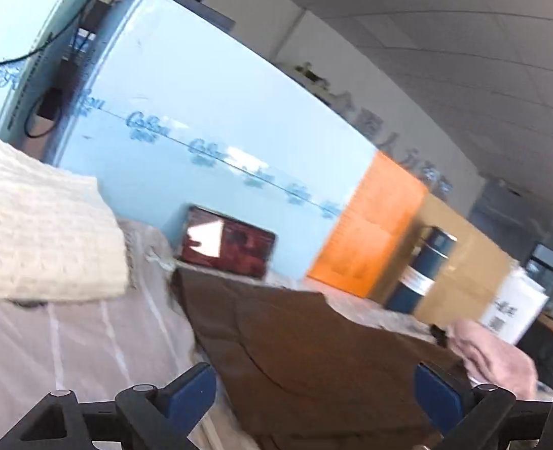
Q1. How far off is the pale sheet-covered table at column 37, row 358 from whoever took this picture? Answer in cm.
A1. Roughly 18.4 cm

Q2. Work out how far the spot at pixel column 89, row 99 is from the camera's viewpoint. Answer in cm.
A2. Roughly 35.0 cm

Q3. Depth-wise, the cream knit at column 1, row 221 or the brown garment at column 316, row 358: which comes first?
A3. The cream knit

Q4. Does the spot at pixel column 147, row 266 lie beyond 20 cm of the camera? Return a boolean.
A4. True

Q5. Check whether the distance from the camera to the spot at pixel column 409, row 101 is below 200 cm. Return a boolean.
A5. False

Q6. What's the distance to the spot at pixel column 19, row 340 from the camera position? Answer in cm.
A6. Roughly 18.7 cm

